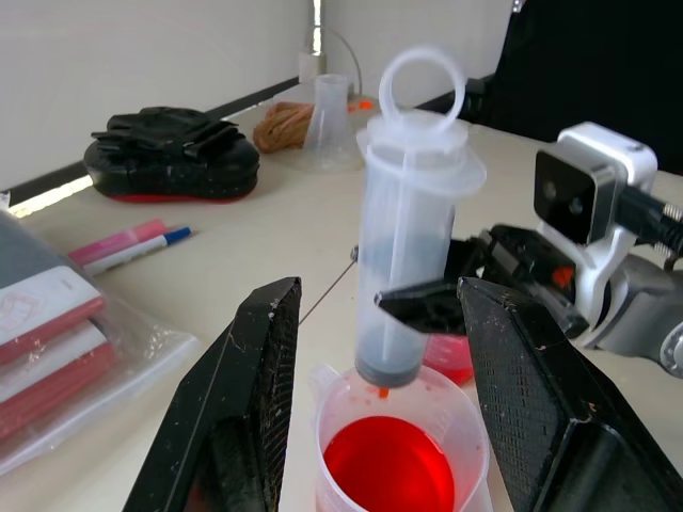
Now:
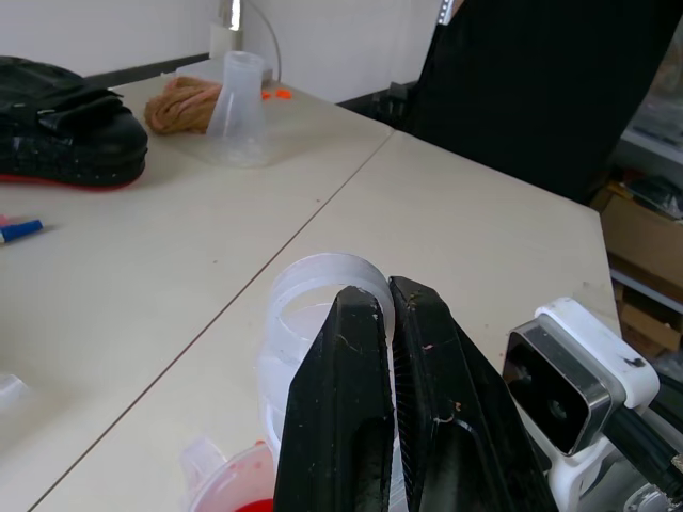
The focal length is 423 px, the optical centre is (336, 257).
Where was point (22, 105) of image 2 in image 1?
[171, 141]
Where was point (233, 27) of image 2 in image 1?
[316, 52]
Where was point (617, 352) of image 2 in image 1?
moved
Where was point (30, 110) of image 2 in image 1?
[177, 144]
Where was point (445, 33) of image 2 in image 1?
[515, 25]
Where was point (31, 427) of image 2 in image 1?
hidden
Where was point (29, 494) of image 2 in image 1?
hidden
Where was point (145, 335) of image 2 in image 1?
hidden
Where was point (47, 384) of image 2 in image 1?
[209, 341]
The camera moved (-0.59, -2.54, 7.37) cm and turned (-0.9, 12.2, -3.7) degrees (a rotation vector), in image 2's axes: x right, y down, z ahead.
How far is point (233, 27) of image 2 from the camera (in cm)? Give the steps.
In image 1: (316, 52)
Lens distortion: small
Without the rotation = (316, 52) rotated by (0.9, -12.2, 3.7) degrees = (237, 33)
Shift in y = 33 - 27 = 6 px, too small to triangulate
Depth by eye ~ 73.2 cm
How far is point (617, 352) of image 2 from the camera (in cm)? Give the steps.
In image 1: it moved, so can't triangulate
Depth by eye ~ 14.9 cm
